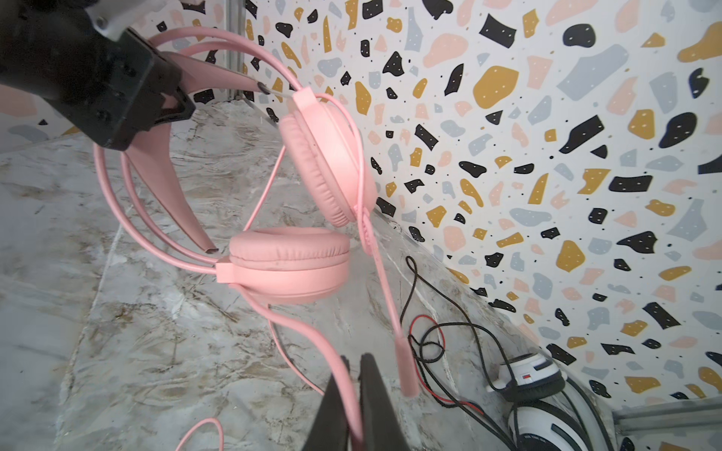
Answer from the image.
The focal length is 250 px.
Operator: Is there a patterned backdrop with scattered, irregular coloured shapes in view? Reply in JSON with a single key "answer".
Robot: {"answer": "yes"}
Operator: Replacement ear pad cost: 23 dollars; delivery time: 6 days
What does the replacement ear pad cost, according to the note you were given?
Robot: The replacement ear pad costs 23 dollars.
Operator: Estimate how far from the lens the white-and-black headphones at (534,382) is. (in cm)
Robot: Close to 39.7 centimetres.
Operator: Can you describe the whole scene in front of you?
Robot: A pair of pink headphones with a cable and a microphone boom is held up by a dark gripper over a grey, marble-patterned surface. Behind it is a white backdrop with scattered pink, grey, black and mustard terrazzo-style shapes. Another headset in black and white lies at the lower right, with dark and reddish cables nearby.
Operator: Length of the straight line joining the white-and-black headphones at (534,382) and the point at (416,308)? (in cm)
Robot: Roughly 20.5 centimetres in a straight line.
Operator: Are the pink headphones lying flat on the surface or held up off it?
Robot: Held up off it
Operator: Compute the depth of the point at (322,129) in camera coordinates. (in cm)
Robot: 17.3 centimetres or so.
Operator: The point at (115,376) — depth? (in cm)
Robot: 29.4 centimetres or so.
